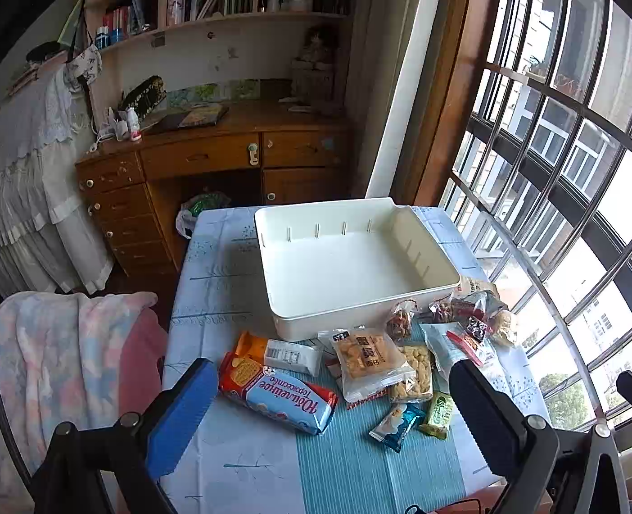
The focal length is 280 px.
**closest to cam between the worktop near [260, 473] and pixel [229, 200]?**
The worktop near [260, 473]

**whether pixel [214, 327] is farther from the viewer than the snacks near [395, 361]
Return a boolean.**
True

**how much behind the biscuit pack near [278, 394] is pixel [558, 277]
Answer in centimeters. Round it. Say it as you would aloud.**
Eleven centimetres

**Which is the more distant of pixel [484, 124] and pixel [344, 140]?**
Pixel [344, 140]

